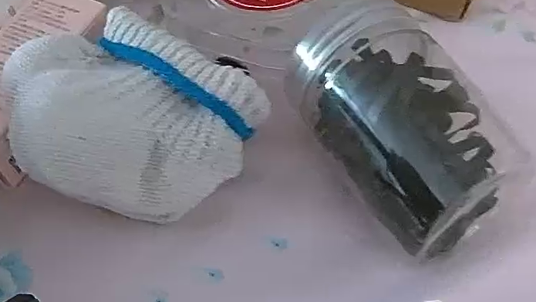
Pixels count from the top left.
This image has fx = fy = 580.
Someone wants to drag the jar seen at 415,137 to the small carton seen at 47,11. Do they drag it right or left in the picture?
Left

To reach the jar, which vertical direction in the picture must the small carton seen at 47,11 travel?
Down

